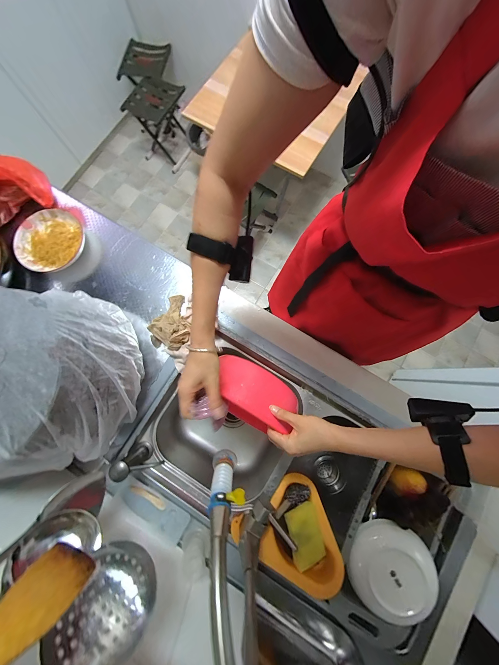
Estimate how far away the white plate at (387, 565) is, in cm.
53.1
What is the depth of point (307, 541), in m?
0.522
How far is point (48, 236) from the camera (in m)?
0.635
